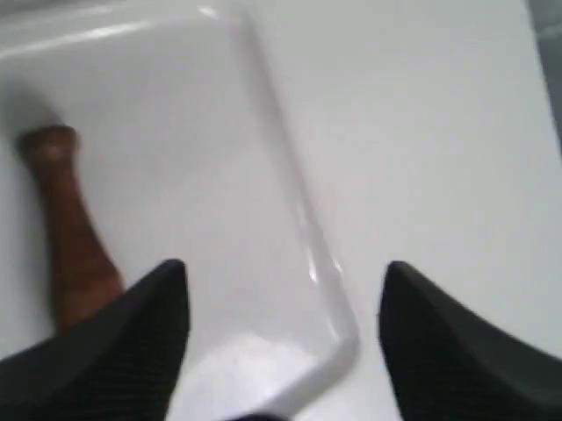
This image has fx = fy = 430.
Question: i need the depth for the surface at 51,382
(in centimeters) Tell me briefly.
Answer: 6.6cm from the camera.

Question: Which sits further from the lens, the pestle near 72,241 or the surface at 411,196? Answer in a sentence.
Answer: That would be the surface at 411,196.

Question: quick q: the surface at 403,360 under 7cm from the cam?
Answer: No

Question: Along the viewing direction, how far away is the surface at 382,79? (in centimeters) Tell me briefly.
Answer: Estimated at 30.3cm.

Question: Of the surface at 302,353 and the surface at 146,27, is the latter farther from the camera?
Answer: No

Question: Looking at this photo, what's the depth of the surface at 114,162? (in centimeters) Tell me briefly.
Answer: Approximately 22.1cm.

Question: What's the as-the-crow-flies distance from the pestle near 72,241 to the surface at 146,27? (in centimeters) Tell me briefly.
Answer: Looks like 11.6cm.

